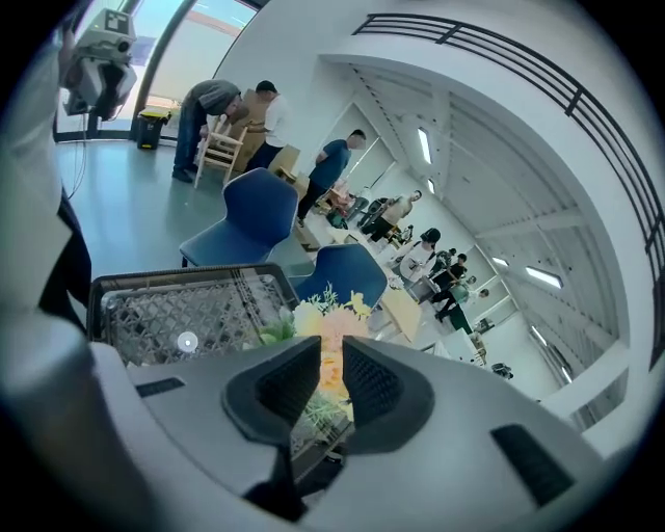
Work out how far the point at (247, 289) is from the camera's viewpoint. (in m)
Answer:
about 0.48 m
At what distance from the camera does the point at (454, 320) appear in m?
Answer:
about 4.39 m
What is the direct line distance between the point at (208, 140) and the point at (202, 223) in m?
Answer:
about 0.87 m
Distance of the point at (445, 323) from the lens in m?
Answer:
about 4.37 m
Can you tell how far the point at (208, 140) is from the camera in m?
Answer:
about 1.09 m
